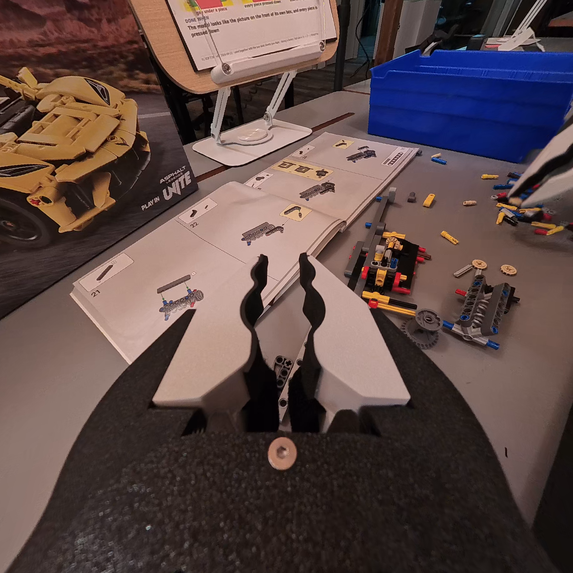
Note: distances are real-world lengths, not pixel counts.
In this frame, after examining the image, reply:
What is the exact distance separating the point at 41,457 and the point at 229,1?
1.753 feet

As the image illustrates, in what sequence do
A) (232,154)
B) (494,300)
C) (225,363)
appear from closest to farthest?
1. (225,363)
2. (494,300)
3. (232,154)

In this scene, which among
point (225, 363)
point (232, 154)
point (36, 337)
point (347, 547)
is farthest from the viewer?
point (232, 154)

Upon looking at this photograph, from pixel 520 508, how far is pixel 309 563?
0.592 ft

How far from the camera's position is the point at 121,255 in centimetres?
28.2

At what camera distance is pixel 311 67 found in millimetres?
4252

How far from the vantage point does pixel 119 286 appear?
0.257 m

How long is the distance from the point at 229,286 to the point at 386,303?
16.2 centimetres

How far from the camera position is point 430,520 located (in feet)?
0.136

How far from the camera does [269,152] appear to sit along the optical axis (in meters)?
0.464

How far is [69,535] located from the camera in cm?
4.1

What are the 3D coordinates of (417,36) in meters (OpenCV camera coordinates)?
(2.021, -3.856, 3.713)

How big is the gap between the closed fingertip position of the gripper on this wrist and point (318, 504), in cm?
12.2

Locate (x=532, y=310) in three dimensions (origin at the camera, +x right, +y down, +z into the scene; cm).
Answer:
(21.9, 2.1, 21.3)

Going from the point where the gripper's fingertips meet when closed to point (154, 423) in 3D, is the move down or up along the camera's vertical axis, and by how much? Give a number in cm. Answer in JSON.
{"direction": "down", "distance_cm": 4.8}

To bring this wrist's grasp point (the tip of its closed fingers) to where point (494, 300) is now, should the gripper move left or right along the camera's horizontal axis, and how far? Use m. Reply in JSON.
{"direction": "right", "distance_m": 0.167}

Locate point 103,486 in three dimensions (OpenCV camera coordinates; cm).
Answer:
(-3.7, 4.0, 4.8)

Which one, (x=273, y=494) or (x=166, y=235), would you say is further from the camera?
(x=166, y=235)

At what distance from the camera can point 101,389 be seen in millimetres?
194

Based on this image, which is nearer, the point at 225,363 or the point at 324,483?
the point at 324,483

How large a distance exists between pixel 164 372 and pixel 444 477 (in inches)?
2.82

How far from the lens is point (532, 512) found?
133mm

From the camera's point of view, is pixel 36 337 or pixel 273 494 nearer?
pixel 273 494

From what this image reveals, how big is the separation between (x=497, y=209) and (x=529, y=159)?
176mm

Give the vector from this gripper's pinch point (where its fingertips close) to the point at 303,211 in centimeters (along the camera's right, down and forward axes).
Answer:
(2.1, -8.1, 15.2)

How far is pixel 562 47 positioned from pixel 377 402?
1.681 meters

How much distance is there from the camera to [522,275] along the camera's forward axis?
0.786ft
